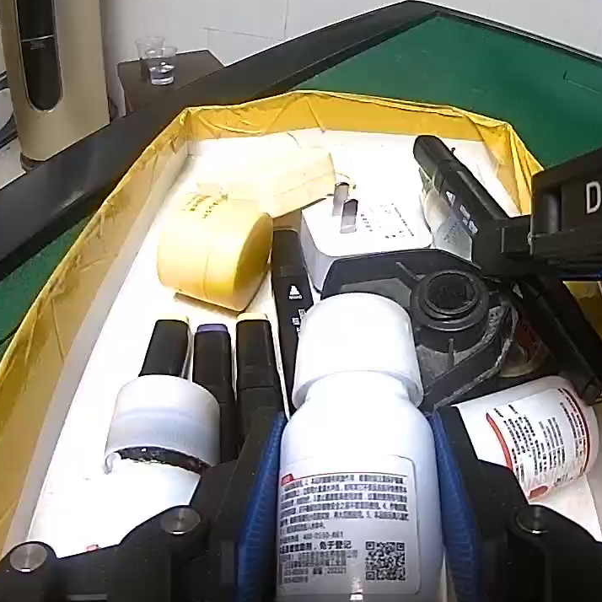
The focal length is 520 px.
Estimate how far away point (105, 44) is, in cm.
158.3
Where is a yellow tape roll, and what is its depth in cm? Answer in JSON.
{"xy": [214, 244], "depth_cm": 16.9}
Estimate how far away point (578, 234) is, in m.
0.079
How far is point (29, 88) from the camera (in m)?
1.311
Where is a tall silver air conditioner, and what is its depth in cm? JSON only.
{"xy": [41, 8], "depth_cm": 115.1}
